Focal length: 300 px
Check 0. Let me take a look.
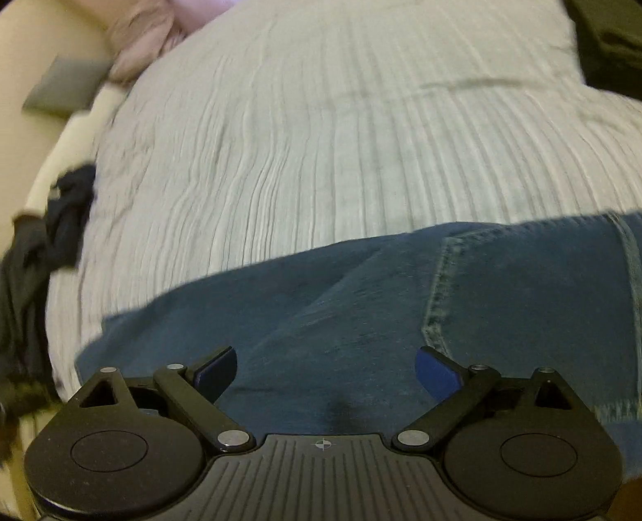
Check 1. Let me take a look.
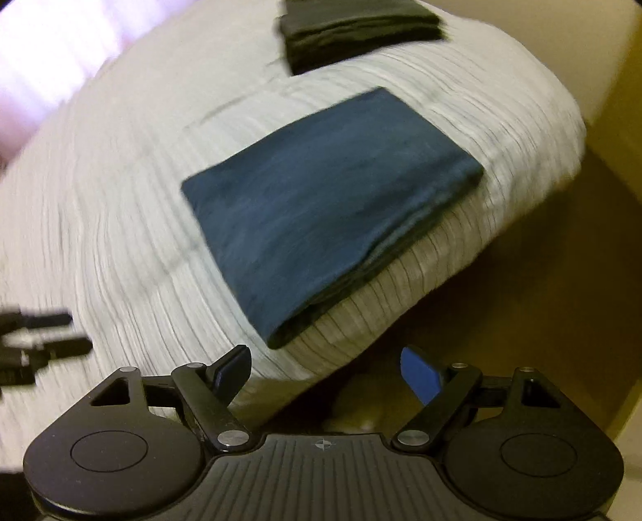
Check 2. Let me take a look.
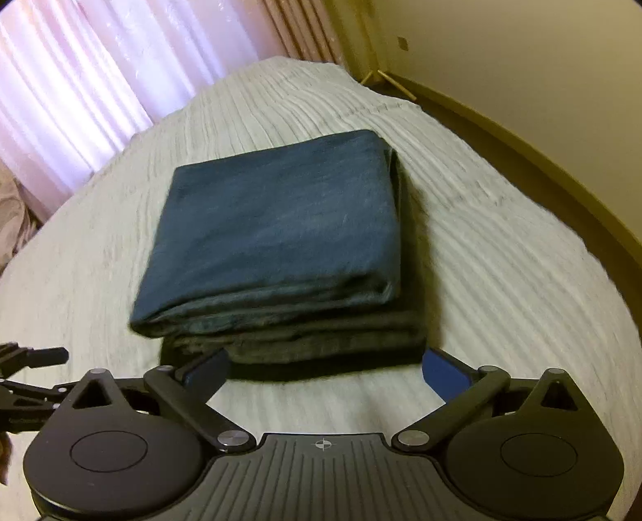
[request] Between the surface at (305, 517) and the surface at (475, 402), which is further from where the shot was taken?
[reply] the surface at (475, 402)
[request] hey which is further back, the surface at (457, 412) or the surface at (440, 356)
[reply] the surface at (440, 356)
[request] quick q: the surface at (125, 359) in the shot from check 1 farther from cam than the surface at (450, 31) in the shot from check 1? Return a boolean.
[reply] false
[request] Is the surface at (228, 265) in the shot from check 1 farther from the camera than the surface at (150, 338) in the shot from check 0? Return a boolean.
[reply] false
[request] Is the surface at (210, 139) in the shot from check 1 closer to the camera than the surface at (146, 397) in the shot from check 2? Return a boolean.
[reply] false
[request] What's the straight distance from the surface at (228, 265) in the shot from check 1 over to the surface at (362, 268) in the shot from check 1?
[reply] about 0.143 m
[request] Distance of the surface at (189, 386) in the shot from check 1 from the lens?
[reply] about 0.075 m
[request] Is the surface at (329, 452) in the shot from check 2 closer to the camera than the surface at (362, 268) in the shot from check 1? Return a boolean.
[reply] true
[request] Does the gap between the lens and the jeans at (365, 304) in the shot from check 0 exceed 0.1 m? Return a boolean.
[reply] true
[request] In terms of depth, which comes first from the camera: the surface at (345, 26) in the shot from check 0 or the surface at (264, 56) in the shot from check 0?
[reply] the surface at (345, 26) in the shot from check 0
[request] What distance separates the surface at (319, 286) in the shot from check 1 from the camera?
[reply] about 0.283 m
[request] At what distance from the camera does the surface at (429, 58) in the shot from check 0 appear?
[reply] about 0.326 m
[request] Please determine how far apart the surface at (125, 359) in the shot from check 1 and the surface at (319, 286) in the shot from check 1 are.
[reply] about 0.282 m
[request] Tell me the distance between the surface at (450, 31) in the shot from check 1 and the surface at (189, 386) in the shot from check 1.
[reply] about 0.756 m
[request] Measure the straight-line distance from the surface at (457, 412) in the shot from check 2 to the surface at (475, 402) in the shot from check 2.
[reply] about 0.007 m
